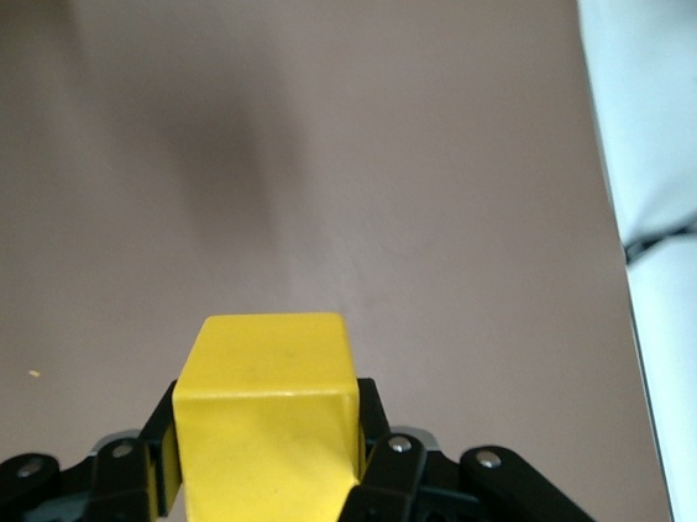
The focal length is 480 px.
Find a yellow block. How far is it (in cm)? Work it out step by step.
Pixel: (267, 393)
Edges: (176, 417), (357, 417)
Apparent size = 357 - 176 = 181 px
Physical size ~ 4.9 cm
Depth = focal length * physical size / apparent size = 480 * 4.9 / 181 = 13.0 cm
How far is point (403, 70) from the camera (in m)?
0.361
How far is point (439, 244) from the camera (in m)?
0.377
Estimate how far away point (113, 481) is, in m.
0.100
